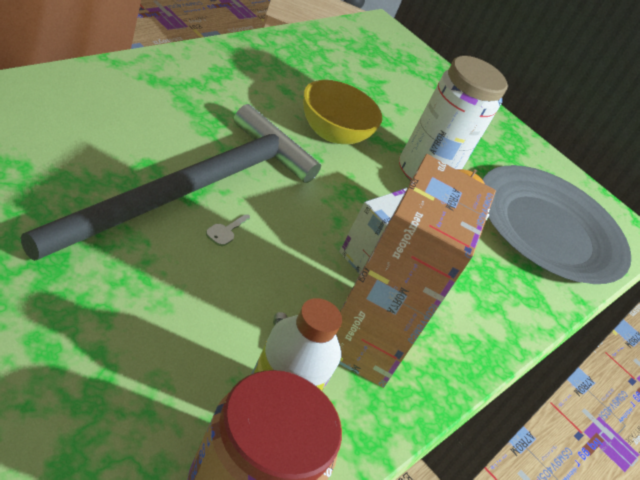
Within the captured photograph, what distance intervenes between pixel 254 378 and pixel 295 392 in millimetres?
29

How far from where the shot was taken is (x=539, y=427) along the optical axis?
1732mm

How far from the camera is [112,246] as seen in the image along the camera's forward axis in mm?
682

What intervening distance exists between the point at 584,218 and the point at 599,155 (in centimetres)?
18.6

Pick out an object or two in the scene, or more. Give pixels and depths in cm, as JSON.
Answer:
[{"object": "hammer", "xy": [175, 186], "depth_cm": 73.0}, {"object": "bowl", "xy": [340, 111], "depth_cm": 94.4}]

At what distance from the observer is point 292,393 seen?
51.5 cm

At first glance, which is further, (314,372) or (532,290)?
(532,290)

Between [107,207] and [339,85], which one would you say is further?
[339,85]

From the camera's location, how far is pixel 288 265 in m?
0.740

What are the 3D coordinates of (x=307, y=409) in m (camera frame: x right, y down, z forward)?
(-0.008, 0.111, 0.510)

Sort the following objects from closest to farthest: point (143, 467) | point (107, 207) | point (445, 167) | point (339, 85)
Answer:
1. point (143, 467)
2. point (445, 167)
3. point (107, 207)
4. point (339, 85)

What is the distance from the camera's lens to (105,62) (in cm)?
87.1

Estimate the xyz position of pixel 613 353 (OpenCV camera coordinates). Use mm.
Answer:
(756, 292, 2002)

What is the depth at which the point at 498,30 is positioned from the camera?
1.159 metres

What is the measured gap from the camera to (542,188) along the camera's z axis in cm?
97.7

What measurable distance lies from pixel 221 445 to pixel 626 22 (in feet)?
2.711

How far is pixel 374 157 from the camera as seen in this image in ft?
3.011

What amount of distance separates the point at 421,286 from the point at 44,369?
0.289 meters
